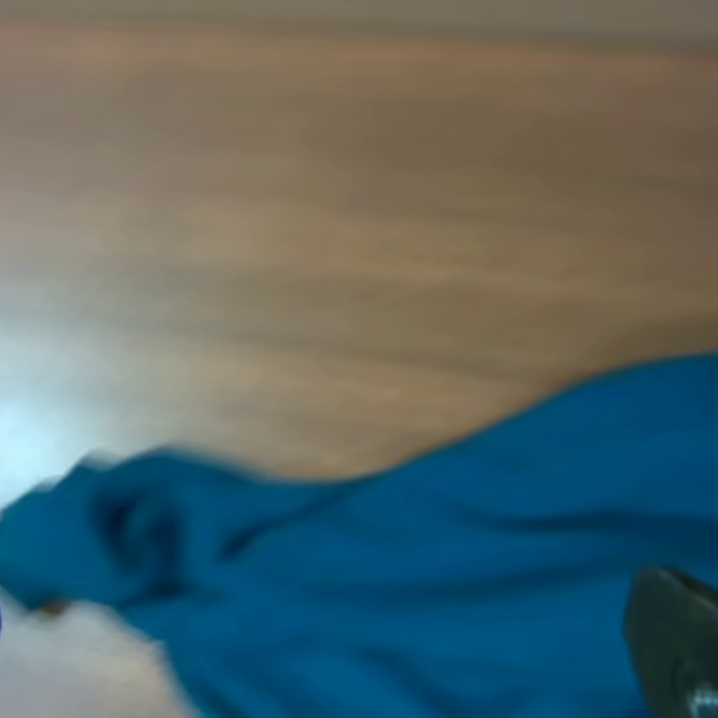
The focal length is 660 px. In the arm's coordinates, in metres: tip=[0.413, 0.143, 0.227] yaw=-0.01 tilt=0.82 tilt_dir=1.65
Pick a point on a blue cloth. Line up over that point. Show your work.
Blue cloth: pixel (404, 593)
Going straight down, the gripper lands at: (367, 611)
Gap right in the picture ≈ 0.016 m
Gap up in the picture ≈ 0.008 m
Picture right, in the arm's axes = (cos(yaw), sin(yaw)) = (cos(-0.01), sin(-0.01)) = (1.000, -0.010)
Picture up, in the arm's axes = (-sin(yaw), cos(yaw)) = (0.010, 1.000)
Move = gap right × picture right + gap up × picture up = 0.016 × (1.000, -0.010) + 0.008 × (0.010, 1.000) = (0.016, 0.008) m
New position = tip + move = (0.413, 0.143) + (0.016, 0.008) = (0.429, 0.151) m
Distance to move = √(0.016² + 0.008²) = 0.018 m
Already lined up (within 0.02 m)? 0.018 < 0.02, so yes
